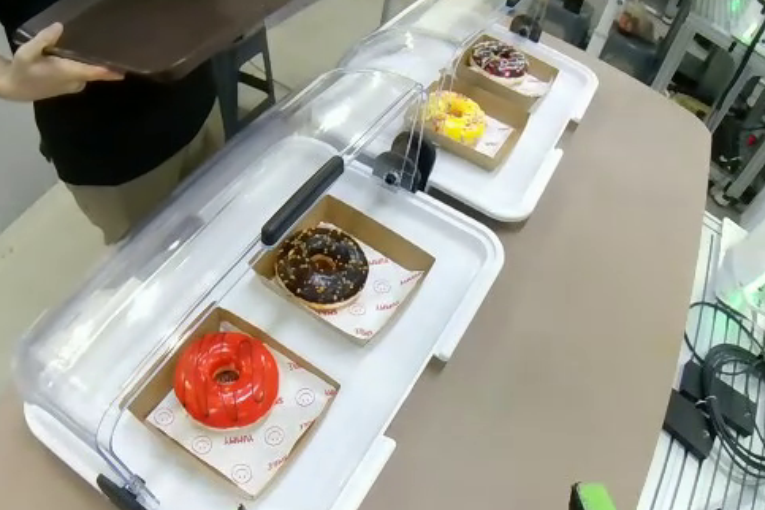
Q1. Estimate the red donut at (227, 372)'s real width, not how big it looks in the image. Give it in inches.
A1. 3.5 in.

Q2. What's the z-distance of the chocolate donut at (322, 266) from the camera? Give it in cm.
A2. 56.7 cm.

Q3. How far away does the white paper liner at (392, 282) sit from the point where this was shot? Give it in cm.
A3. 59.3 cm.

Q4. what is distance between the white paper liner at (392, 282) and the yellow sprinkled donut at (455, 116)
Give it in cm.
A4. 28.9 cm.

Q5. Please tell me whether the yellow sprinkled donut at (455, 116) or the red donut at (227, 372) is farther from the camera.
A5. The yellow sprinkled donut.

